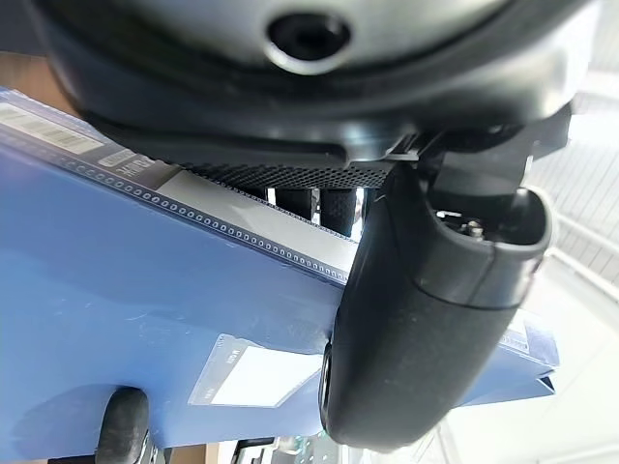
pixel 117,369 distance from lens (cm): 12.4
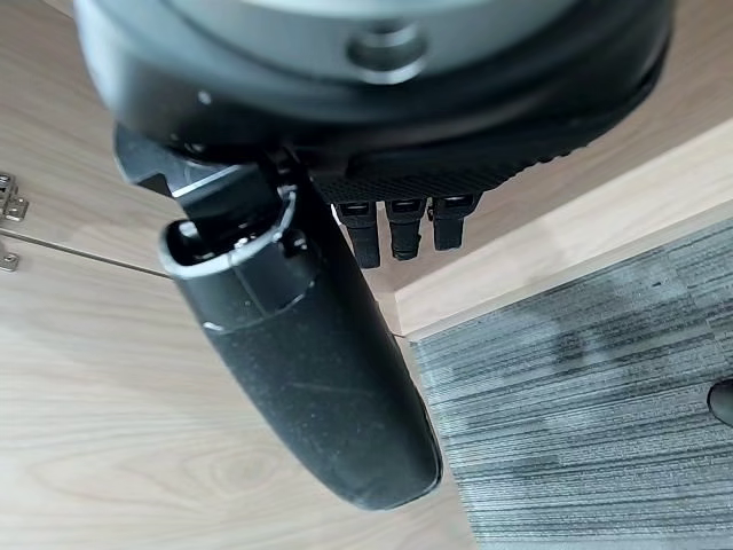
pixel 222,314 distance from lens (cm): 5.5
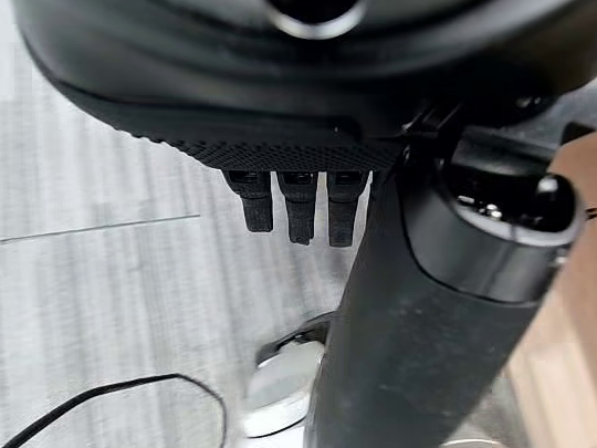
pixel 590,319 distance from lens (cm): 53.6
